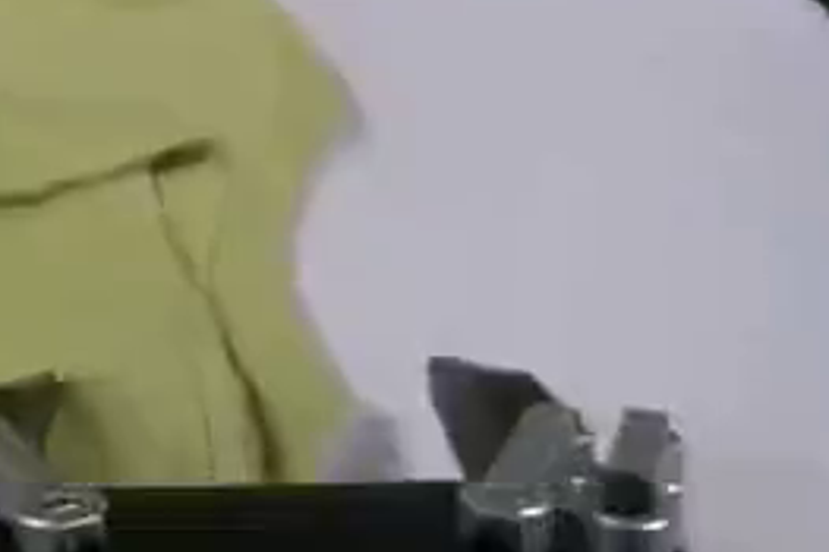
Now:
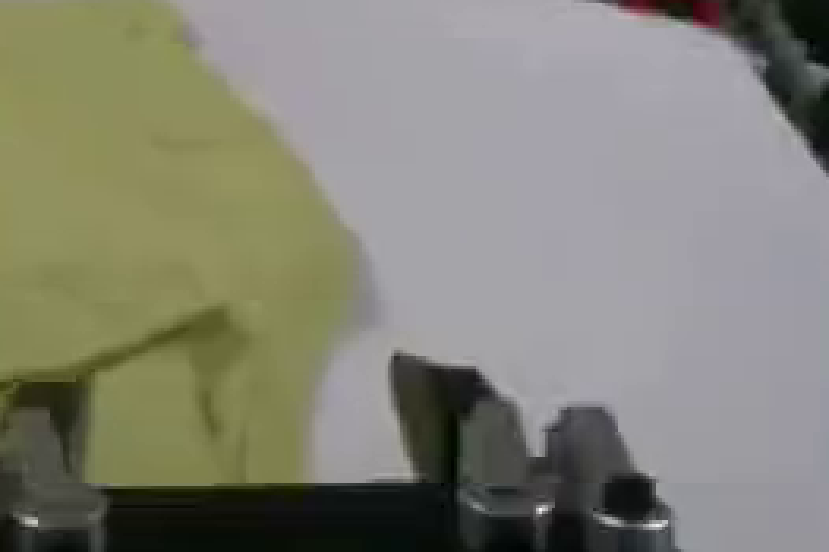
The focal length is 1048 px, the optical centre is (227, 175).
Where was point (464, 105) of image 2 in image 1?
[414, 47]
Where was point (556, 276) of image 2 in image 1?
[577, 266]
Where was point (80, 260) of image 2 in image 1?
out of view
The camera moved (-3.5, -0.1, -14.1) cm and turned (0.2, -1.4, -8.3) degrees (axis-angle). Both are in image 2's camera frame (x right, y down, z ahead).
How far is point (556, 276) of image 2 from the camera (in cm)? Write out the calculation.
Match in image 1: (577, 266)
Lens distortion: small
With the camera's turn undone = (577, 266) rotated by (-0.2, 1.4, 8.3) degrees = (588, 322)
Shift in y = 322 - 276 = 46 px
Pixels from centre = 322 - 175 = 147 px
Depth = (focal length × move down - pixels from centre × move ahead) / shift = (1048 × (-0.1) - 147 × (-14.1)) / 46 = (-104.8 - (-2072.7)) / 46 = 1967.9 / 46 = 42.8 cm
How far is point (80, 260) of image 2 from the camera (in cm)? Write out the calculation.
Match in image 1: out of view, so can't triangulate
Depth by eye ≈ 38.1 cm
